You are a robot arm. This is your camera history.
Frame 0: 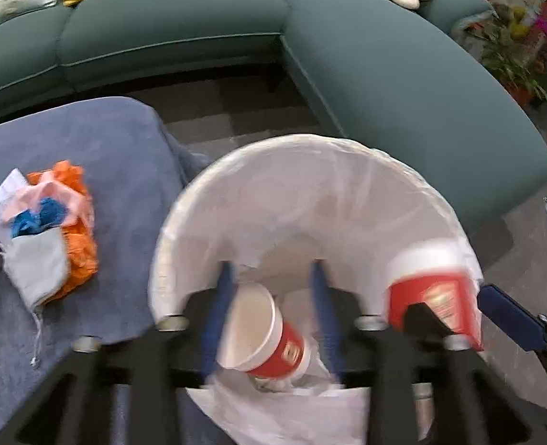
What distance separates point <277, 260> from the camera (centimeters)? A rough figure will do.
36 cm.

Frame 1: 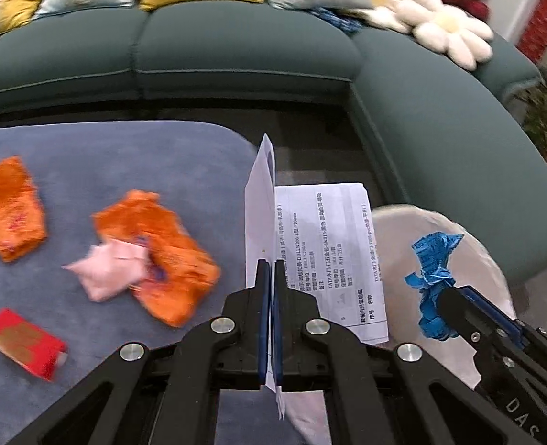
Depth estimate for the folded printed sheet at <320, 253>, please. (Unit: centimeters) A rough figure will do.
16 cm.

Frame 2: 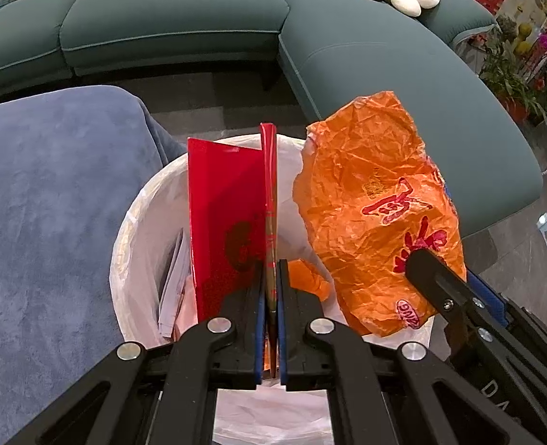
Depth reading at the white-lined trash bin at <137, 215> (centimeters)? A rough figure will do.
19 cm.

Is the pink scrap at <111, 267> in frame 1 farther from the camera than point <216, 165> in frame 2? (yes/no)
Yes.

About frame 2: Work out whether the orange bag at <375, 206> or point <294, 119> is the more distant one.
Point <294, 119>.

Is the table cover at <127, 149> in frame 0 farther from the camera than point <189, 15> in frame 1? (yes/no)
No.

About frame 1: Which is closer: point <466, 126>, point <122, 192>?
Point <122, 192>.

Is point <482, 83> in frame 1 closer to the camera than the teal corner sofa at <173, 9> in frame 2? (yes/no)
No.

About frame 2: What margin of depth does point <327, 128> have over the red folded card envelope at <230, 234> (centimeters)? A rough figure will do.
3 cm.

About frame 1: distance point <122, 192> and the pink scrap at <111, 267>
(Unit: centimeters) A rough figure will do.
11 cm.

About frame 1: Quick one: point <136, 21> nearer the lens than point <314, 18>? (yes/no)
Yes.

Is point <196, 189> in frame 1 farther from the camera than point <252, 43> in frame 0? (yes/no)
No.

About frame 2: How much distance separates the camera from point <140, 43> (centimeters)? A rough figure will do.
66 cm.

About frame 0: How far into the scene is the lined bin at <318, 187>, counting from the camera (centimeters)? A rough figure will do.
28 cm.

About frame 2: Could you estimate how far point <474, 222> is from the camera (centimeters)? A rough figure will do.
53 cm.

